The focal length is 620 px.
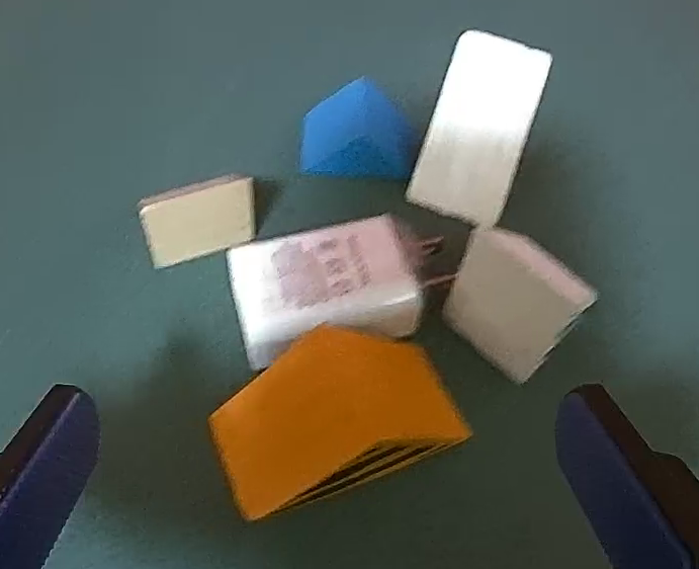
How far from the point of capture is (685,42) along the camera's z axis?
0.278m

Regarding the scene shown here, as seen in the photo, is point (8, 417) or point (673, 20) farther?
point (673, 20)

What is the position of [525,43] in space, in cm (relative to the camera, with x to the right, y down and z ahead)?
(8.0, -10.7, 25.8)

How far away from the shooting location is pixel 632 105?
23.9 cm

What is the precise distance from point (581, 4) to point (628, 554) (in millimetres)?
289

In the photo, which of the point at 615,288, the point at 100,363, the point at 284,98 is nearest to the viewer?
the point at 100,363

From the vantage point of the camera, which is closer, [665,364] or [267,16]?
[665,364]

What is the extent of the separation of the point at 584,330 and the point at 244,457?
0.102m

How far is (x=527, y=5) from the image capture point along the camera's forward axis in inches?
11.03

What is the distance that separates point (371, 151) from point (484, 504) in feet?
0.362

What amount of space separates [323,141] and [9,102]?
0.429 feet

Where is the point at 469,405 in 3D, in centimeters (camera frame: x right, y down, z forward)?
(3.1, 3.2, 15.8)

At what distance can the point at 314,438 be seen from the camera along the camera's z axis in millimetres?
133

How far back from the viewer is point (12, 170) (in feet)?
0.637

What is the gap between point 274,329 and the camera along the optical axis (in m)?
0.145

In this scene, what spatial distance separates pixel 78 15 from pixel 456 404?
23.7 cm

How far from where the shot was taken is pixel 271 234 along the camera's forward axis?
186 millimetres

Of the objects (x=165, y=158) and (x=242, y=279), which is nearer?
(x=242, y=279)

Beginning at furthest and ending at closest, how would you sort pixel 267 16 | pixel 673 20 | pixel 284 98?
pixel 673 20 → pixel 267 16 → pixel 284 98

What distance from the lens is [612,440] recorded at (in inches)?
3.48

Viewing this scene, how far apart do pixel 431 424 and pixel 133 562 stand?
0.077 metres

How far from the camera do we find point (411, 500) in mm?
143

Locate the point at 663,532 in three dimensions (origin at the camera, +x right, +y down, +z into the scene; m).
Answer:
(0.041, 0.034, 0.071)
